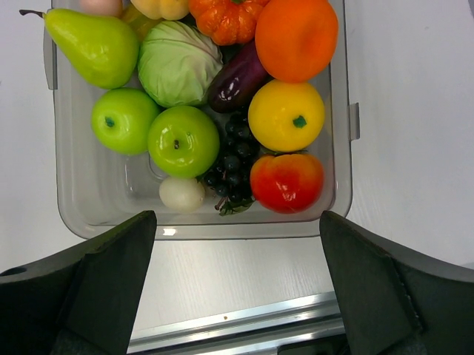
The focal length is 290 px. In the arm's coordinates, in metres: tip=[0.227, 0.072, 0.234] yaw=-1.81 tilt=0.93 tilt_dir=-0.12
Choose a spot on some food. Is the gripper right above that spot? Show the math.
Food: pixel (297, 29)
Going straight down, the gripper lands at: (263, 205)
Gap right in the picture ≈ 0.037 m
Gap up in the picture ≈ 0.144 m
Picture right, in the arm's axes = (cos(yaw), sin(yaw)) = (cos(-1.81), sin(-1.81)) = (-0.237, -0.972)
Picture up, in the arm's axes = (-sin(yaw), cos(yaw)) = (0.972, -0.237)
Move = gap right × picture right + gap up × picture up = 0.037 × (-0.237, -0.972) + 0.144 × (0.972, -0.237) = (0.131, -0.070) m
Target = tip + move = (0.227, 0.072) + (0.131, -0.070) = (0.358, 0.002) m
Distance to move = √(0.131² + (-0.070)²) = 0.149 m
Lined up (within 0.02 m)? 0.149 ≥ 0.02, so no
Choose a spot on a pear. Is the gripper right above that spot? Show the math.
Pear: pixel (99, 44)
Going straight down, the gripper lands at: (263, 205)
Gap right in the picture ≈ -0.154 m
Gap up in the picture ≈ 0.163 m
Picture right, in the arm's axes = (cos(yaw), sin(yaw)) = (cos(-1.81), sin(-1.81)) = (-0.237, -0.972)
Picture up, in the arm's axes = (-sin(yaw), cos(yaw)) = (0.972, -0.237)
Move = gap right × picture right + gap up × picture up = -0.154 × (-0.237, -0.972) + 0.163 × (0.972, -0.237) = (0.195, 0.111) m
Target = tip + move = (0.227, 0.072) + (0.195, 0.111) = (0.422, 0.183) m
Distance to move = √(0.195² + 0.111²) = 0.224 m
Lined up (within 0.02 m)? 0.224 ≥ 0.02, so no
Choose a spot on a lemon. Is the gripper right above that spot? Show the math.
Lemon: pixel (285, 111)
Going straight down, the gripper lands at: (263, 205)
Gap right in the picture ≈ 0.026 m
Gap up in the picture ≈ 0.093 m
Picture right, in the arm's axes = (cos(yaw), sin(yaw)) = (cos(-1.81), sin(-1.81)) = (-0.237, -0.972)
Picture up, in the arm's axes = (-sin(yaw), cos(yaw)) = (0.972, -0.237)
Move = gap right × picture right + gap up × picture up = 0.026 × (-0.237, -0.972) + 0.093 × (0.972, -0.237) = (0.084, -0.047) m
Target = tip + move = (0.227, 0.072) + (0.084, -0.047) = (0.311, 0.025) m
Distance to move = √(0.084² + (-0.047)²) = 0.096 m
Lined up (within 0.02 m)? 0.096 ≥ 0.02, so no
